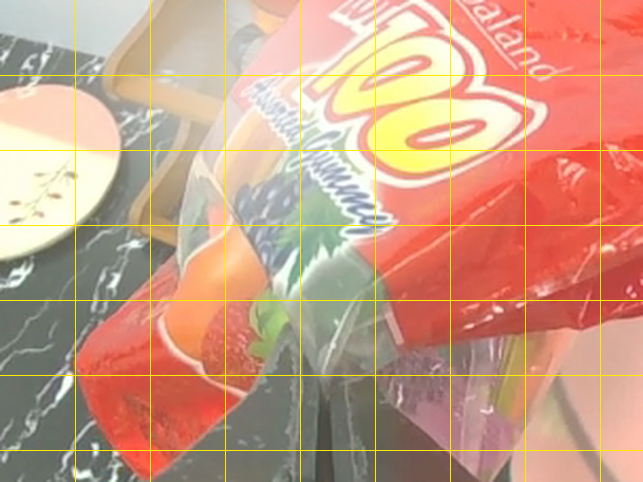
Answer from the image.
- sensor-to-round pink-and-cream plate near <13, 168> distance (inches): 31.6
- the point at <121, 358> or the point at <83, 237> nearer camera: point at <121, 358>
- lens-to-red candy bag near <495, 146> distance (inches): 4.9
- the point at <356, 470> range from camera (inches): 3.3
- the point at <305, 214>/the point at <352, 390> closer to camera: point at <352, 390>
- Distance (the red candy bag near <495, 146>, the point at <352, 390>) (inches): 1.7
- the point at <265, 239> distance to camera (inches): 5.4
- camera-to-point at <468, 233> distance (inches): 4.6
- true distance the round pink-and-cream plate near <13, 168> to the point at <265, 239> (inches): 28.7
